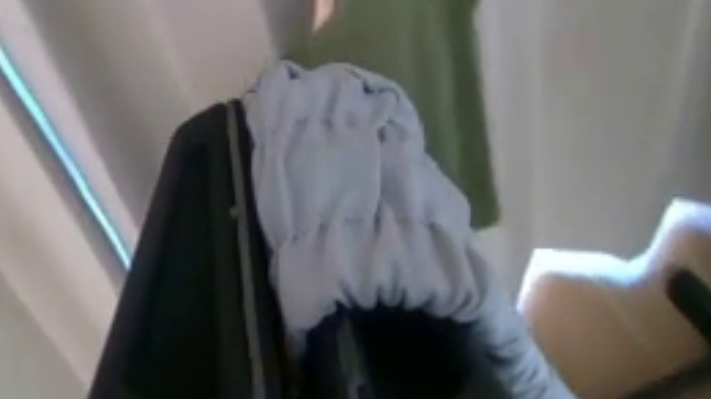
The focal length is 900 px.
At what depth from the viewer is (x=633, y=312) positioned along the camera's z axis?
123.5 centimetres

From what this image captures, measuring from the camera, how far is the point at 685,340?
1210 mm

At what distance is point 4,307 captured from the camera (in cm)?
84.5

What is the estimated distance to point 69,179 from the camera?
2.306 ft

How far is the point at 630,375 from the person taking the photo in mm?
1190

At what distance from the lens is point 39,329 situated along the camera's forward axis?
91.7 centimetres

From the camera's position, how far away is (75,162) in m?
0.684
